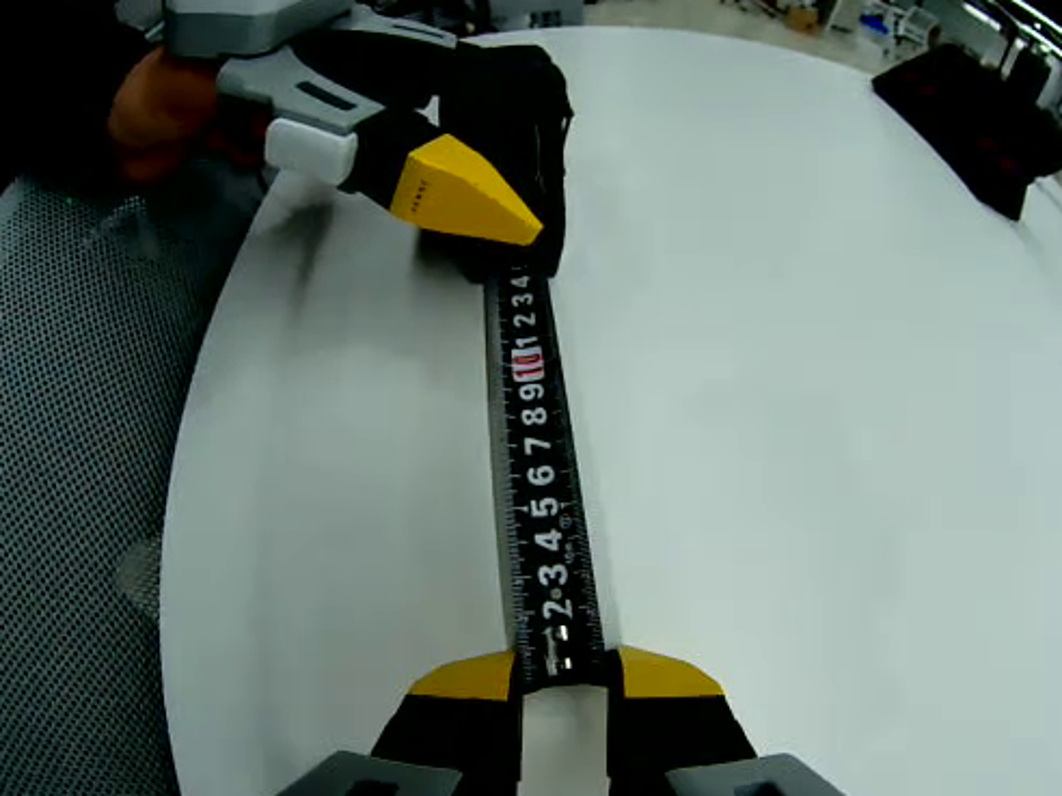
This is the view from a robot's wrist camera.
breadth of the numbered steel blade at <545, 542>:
2.3cm
